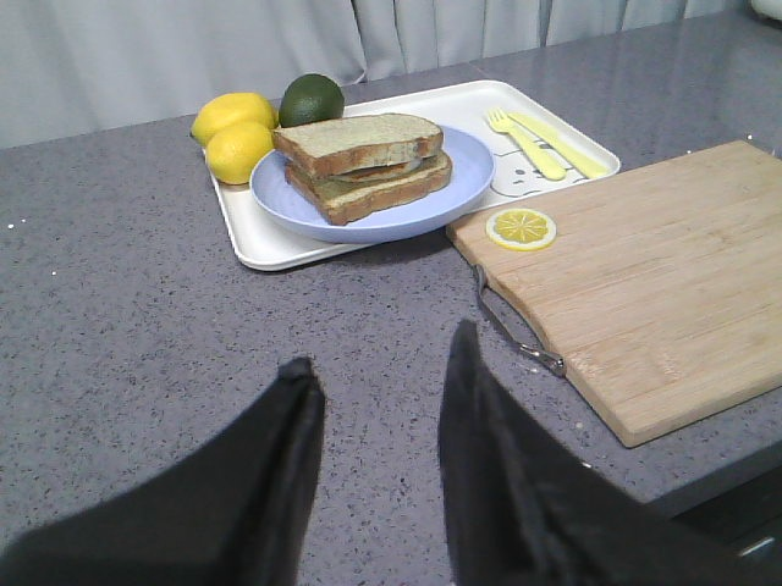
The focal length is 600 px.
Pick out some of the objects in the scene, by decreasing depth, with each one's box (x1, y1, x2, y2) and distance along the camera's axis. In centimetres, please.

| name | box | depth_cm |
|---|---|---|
| yellow fork | [486, 109, 566, 181] | 67.8 |
| green avocado | [279, 73, 345, 127] | 62.8 |
| yellow lemon | [191, 93, 277, 146] | 61.0 |
| yellow knife | [508, 112, 608, 178] | 58.7 |
| yellow lemon | [205, 121, 272, 184] | 56.8 |
| blue plate | [250, 127, 495, 244] | 56.7 |
| white tray | [211, 81, 621, 271] | 52.3 |
| sandwich | [272, 114, 452, 226] | 49.6 |
| lemon slice | [485, 208, 556, 251] | 49.2 |
| wooden cutting board | [447, 142, 782, 447] | 43.3 |

